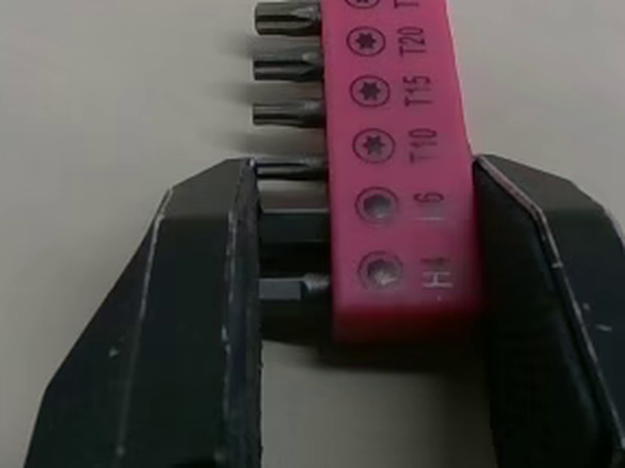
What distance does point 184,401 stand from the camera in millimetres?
62

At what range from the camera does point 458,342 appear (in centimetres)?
9.1

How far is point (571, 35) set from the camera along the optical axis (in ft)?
0.364

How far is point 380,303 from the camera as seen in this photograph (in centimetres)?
8.5

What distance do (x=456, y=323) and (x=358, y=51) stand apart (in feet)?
0.109

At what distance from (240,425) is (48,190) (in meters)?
0.047

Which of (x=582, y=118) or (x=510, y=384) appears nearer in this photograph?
(x=510, y=384)

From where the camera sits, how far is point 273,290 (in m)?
0.091

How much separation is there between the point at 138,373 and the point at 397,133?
41 millimetres

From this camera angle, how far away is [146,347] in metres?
0.066

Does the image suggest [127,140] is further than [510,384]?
Yes

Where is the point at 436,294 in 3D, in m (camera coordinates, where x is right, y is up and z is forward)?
(0.012, -0.006, 0.085)

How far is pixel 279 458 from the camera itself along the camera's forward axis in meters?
0.087

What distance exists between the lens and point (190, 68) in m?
0.108

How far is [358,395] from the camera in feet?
0.295

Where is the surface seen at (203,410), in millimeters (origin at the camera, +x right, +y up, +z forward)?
(-8, -12, 61)

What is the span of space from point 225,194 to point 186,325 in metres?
0.018

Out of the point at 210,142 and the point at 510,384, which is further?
the point at 210,142

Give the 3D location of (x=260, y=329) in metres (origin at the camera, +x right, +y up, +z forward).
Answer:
(-0.006, -0.010, 0.093)
